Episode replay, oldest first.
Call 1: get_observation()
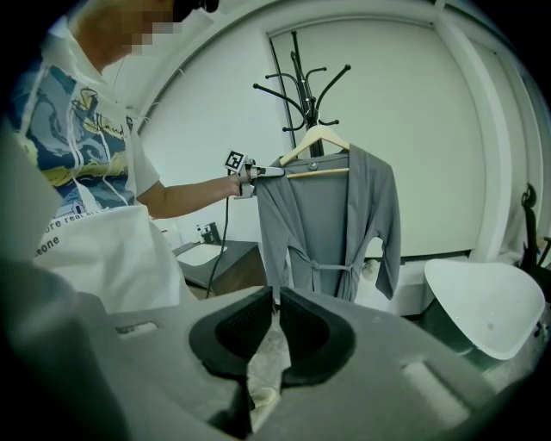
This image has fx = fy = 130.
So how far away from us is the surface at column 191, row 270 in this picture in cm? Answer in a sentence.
Its depth is about 63.8cm.
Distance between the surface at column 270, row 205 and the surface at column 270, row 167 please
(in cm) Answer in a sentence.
My estimate is 12.8cm.
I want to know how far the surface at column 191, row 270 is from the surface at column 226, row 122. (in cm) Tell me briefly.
~109.3cm
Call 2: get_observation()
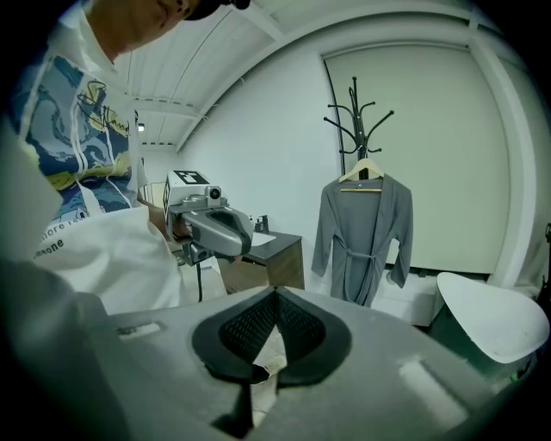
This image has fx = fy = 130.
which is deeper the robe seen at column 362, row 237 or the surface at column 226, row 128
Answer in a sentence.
It's the surface at column 226, row 128.
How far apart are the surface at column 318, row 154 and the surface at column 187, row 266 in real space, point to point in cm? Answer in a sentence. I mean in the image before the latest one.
That's roughly 91.3cm.
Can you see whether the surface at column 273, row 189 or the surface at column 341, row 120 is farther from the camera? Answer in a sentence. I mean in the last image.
The surface at column 273, row 189 is further away.
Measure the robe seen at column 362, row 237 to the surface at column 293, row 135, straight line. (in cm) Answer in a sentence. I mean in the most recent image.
The distance is about 103.4cm.
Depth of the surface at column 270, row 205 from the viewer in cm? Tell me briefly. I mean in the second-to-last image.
Depth: 45.1cm.
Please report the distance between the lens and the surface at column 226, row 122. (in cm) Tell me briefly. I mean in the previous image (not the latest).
86.2cm, roughly.
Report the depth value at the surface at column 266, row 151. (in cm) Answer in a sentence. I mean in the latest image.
I'd estimate 128.9cm.
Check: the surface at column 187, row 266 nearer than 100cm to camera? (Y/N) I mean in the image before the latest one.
Y.
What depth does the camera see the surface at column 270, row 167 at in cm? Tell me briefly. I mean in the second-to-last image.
Close to 40.5cm.
